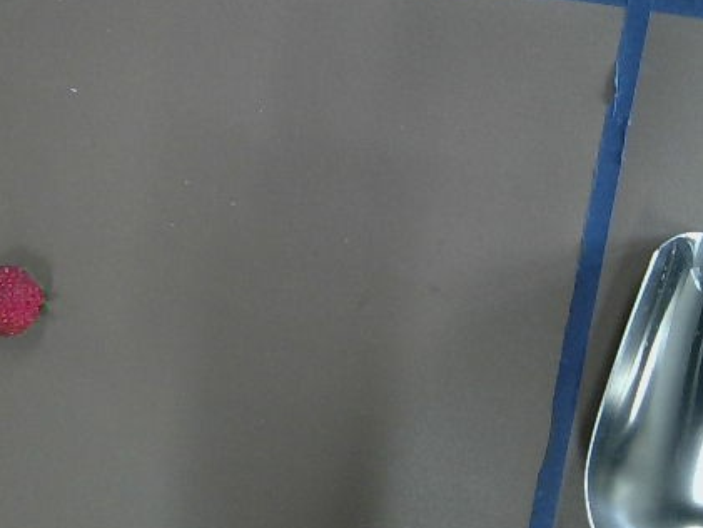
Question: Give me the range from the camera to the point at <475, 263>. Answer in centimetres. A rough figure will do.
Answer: Looks like 34 centimetres.

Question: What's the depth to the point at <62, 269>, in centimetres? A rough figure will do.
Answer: Looks like 35 centimetres.

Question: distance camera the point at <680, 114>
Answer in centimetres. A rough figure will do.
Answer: Estimated at 32 centimetres.

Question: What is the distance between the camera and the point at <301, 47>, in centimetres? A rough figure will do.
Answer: That's 34 centimetres.

